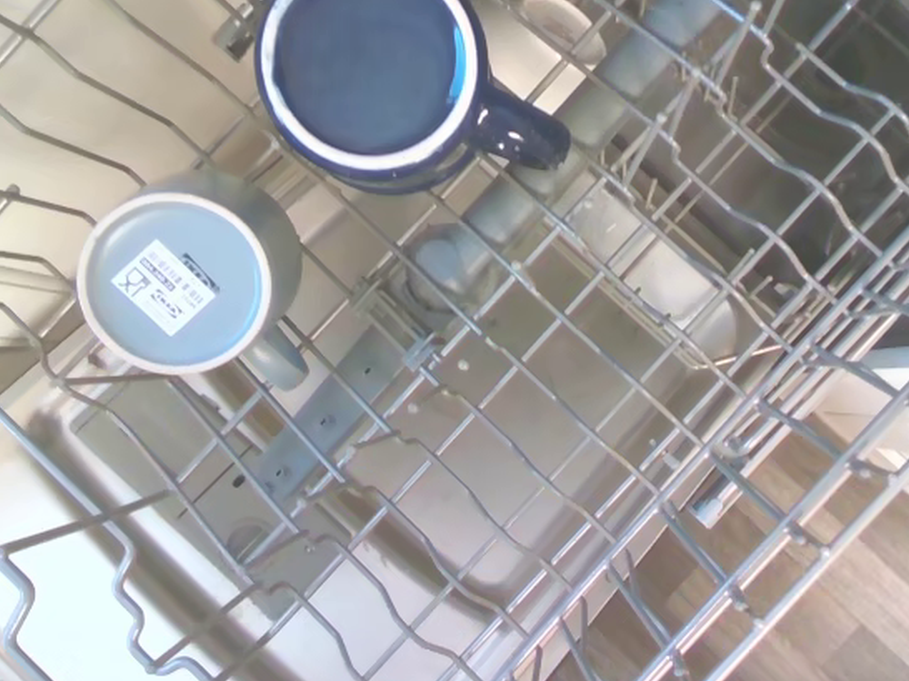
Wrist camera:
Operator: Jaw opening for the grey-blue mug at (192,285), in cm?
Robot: 9.5 cm
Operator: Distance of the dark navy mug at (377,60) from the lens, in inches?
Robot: 16.4 in
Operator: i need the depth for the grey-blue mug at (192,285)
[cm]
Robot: 41.6 cm
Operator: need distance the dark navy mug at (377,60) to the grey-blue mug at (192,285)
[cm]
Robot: 12.1 cm
